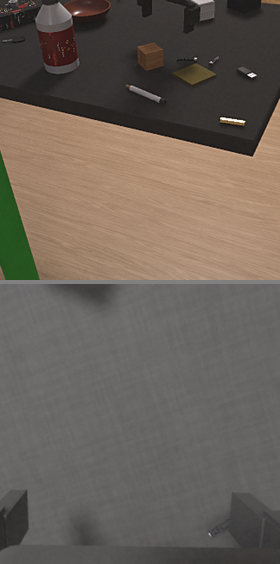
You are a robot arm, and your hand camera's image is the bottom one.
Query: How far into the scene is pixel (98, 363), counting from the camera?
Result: 16.2 centimeters
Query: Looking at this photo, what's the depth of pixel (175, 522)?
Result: 18.1 centimeters
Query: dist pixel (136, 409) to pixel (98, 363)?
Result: 3.9 centimeters
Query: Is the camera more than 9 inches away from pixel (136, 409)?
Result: nope
